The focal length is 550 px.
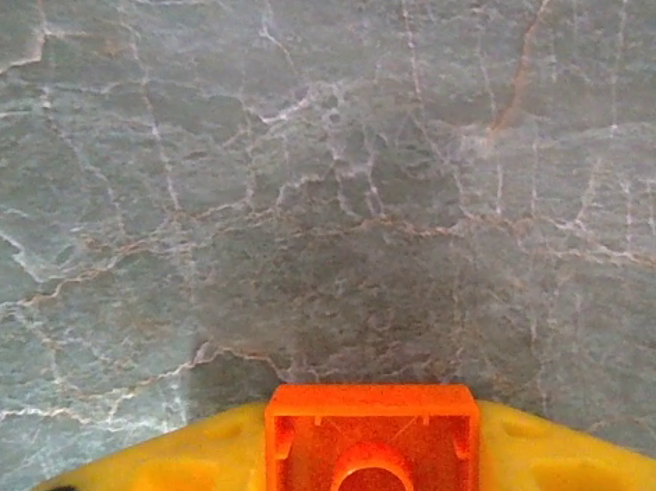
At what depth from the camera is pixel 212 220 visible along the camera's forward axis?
9.4 cm

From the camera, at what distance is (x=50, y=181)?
0.314 ft

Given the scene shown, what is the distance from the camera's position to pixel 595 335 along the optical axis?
9.0cm

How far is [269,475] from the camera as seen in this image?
0.082 meters

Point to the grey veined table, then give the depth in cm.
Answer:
[369,105], 9.0 cm

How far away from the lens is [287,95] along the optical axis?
0.297 feet

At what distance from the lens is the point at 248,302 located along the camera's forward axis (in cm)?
9.5

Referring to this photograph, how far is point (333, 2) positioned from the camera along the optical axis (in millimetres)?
88

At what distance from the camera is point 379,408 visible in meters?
0.083

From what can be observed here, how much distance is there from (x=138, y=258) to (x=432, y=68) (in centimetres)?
5.9

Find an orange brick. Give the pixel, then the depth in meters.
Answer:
(373, 473), 0.089 meters

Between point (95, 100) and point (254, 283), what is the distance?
4.1 cm

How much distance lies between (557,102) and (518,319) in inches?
1.47

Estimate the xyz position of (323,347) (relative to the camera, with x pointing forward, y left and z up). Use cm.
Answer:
(9.5, 0.1, -1.7)

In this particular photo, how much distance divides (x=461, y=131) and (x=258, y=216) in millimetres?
37

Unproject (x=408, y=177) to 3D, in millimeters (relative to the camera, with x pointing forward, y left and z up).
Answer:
(90, -14, 11)
